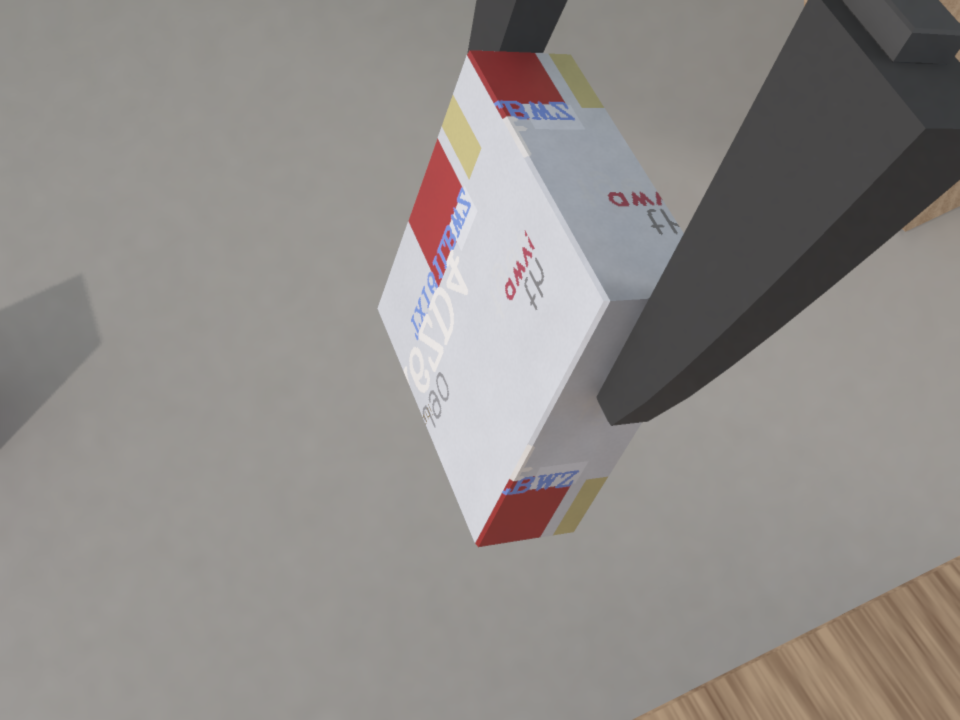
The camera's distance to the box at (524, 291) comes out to 26.5cm.
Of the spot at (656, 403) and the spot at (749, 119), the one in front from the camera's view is the spot at (749, 119).
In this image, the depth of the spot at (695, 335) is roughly 22.6cm.
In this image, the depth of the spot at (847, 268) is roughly 20.8cm.
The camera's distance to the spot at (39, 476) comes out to 140.4cm.
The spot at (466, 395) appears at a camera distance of 29.4cm.
